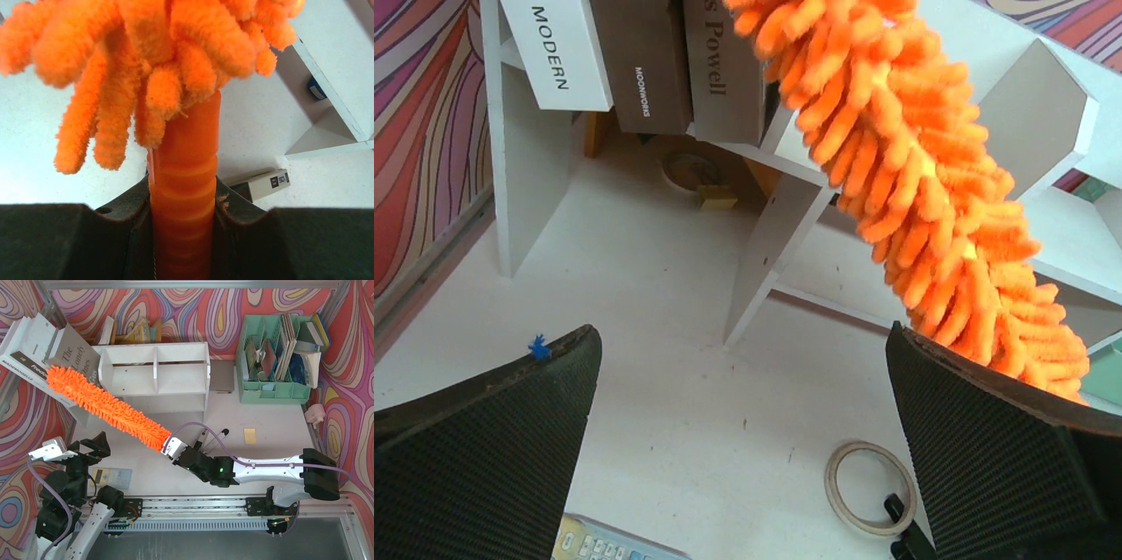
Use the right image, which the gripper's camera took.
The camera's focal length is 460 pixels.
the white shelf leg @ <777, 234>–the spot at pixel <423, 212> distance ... 38 cm
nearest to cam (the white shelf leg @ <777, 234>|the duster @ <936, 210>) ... the duster
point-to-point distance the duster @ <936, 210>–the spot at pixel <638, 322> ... 39 cm
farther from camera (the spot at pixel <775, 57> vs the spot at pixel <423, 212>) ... the spot at pixel <423, 212>
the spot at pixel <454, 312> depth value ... 43 cm
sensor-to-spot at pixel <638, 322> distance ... 49 cm
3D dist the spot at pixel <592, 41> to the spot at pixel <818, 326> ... 43 cm
